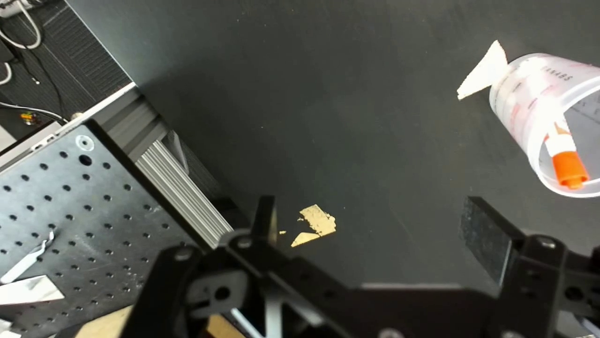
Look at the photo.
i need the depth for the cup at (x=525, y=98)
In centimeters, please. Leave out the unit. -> 27.3
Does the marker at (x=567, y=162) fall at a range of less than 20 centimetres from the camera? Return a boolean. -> false
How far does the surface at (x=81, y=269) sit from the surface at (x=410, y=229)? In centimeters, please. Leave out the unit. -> 39.4
